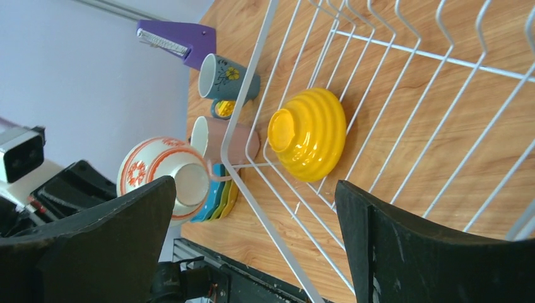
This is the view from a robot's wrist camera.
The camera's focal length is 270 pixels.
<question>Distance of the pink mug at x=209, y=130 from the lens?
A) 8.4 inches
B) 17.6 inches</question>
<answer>B</answer>
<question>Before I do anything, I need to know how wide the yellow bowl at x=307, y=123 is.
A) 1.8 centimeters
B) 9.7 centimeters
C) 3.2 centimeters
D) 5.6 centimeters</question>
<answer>B</answer>
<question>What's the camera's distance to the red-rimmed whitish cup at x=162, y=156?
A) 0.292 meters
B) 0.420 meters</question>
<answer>A</answer>
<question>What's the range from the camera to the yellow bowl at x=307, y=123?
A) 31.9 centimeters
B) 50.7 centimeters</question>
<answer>A</answer>
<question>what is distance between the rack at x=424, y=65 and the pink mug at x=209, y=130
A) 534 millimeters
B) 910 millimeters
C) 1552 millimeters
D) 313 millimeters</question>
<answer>D</answer>
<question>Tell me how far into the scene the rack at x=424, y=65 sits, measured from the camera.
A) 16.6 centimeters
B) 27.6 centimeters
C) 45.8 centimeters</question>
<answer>B</answer>
